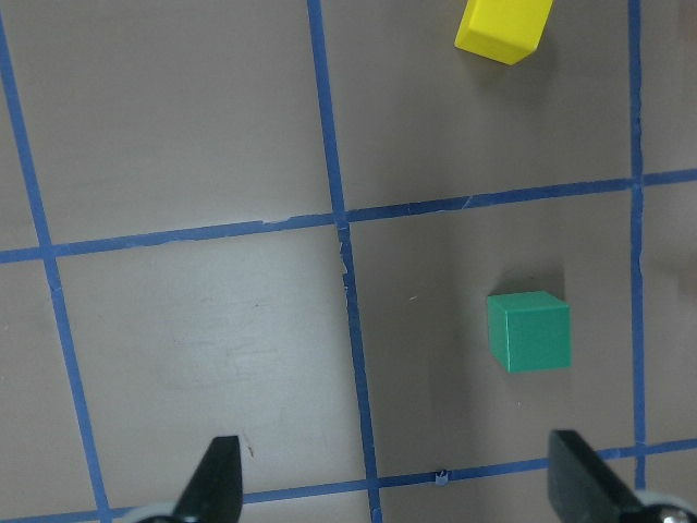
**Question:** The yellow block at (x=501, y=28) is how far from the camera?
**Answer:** 34.1 centimetres

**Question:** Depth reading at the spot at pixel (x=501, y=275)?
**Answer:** 42.2 centimetres

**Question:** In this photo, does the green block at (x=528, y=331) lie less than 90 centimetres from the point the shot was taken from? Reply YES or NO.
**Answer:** YES

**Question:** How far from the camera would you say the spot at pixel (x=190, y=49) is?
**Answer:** 38.6 centimetres

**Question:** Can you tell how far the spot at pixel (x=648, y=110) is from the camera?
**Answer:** 40.2 centimetres

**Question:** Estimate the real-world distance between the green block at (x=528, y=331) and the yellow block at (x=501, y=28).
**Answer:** 21.5 centimetres

